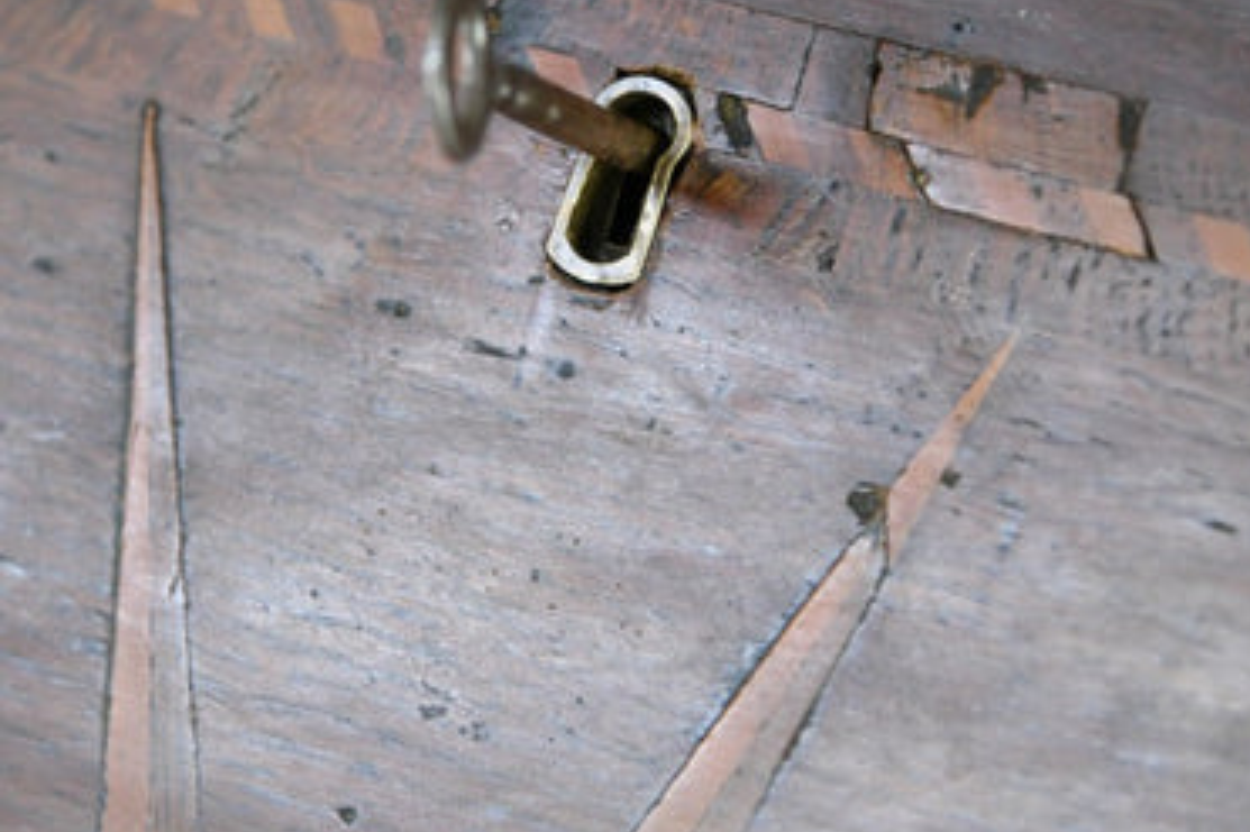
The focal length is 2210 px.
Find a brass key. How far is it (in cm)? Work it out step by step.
Location: (513, 92)
Endpoints: (426, 42), (648, 170)
Span in pixels = √((648 - 426)² + (170 - 42)²) = 256 px
True span ≈ 2.8 cm
Depth = focal length × true span / span in pixels = 2210 × 2.8 / 256 = 24.2 cm
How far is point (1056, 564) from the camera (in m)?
0.285
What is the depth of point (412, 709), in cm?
29.5
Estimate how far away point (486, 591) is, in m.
0.294
